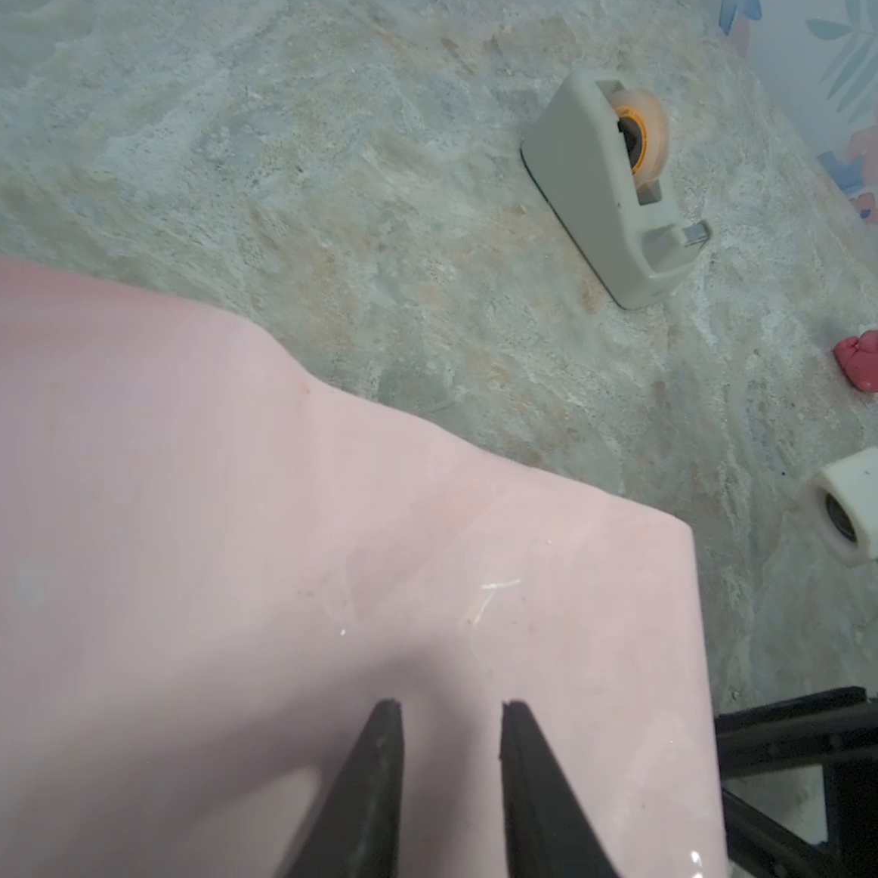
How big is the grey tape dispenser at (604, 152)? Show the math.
Actual size ≈ 12.1 cm
Edges: (560, 85), (686, 277)
Apparent size = √((686 - 560)² + (277 - 85)²) = 230 px
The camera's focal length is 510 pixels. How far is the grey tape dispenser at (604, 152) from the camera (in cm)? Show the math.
Depth = focal length × actual size / apparent size = 510 × 12.1 / 230 = 26.8 cm
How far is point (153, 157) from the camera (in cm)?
21.3
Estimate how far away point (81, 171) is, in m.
0.198
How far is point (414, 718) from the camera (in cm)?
11.1
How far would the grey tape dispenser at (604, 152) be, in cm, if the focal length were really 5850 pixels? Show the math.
Depth = focal length × actual size / apparent size = 5850 × 12.1 / 230 = 307.8 cm
